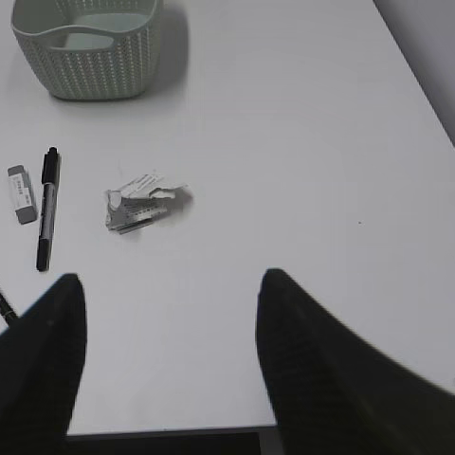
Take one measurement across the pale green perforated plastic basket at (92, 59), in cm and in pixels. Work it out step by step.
True size ≈ 13.6 cm
Edges: (22, 50), (158, 50)
Apparent size = 158 − 22 = 136 px
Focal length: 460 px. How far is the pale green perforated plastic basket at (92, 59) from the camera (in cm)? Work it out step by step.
Distance = focal length × true size / apparent size = 460 × 13.6 / 136 = 46.0 cm
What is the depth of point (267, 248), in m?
0.388
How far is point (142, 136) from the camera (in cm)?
47.9
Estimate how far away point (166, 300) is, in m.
0.364
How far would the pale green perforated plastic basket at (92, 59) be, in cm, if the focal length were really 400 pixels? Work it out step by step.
Distance = focal length × true size / apparent size = 400 × 13.6 / 136 = 40.0 cm
